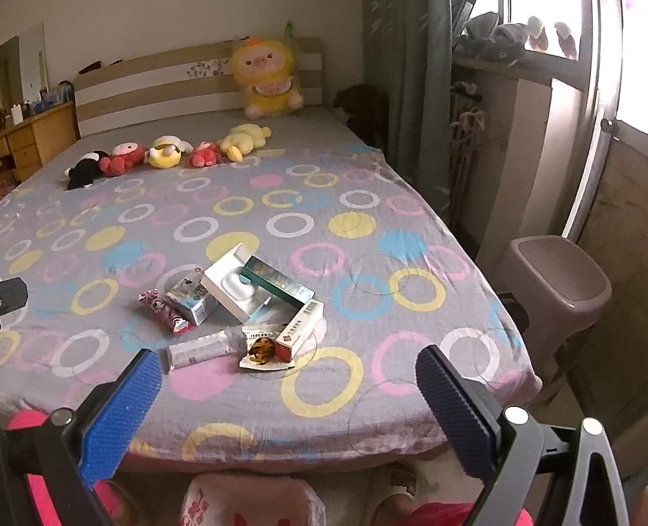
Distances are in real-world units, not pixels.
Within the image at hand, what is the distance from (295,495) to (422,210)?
70.3 centimetres

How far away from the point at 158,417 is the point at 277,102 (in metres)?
1.685

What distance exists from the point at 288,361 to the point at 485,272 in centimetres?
95.5

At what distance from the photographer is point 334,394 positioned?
1.232 feet

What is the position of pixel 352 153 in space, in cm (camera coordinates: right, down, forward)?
(11.0, -40.0, 110.8)

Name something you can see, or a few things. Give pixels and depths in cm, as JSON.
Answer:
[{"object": "silvery wrapper", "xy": [199, 350], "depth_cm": 39.9}, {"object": "open packet", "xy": [261, 352], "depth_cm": 40.9}, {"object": "red snack wrapper", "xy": [164, 312], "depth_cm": 44.6}, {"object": "plastic stool", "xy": [553, 288], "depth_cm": 54.9}, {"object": "small carton", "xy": [192, 301], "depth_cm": 44.7}, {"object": "red-white pack", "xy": [301, 332], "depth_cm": 41.7}]

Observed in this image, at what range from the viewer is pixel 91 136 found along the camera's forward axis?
5.522ft

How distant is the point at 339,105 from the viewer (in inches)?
66.35

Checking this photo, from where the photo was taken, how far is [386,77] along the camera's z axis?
155.8 cm

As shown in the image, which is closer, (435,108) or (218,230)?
(218,230)

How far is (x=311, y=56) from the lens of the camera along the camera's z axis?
171.7cm

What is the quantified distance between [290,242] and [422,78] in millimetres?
941

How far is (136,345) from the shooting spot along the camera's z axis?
0.411 meters

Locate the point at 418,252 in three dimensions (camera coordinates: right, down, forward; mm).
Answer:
(192, -21, 622)

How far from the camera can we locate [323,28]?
5.502ft

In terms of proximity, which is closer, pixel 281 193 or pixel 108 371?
pixel 108 371

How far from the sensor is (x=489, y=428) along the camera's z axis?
0.067 m

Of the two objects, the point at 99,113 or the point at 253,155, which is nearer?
the point at 253,155
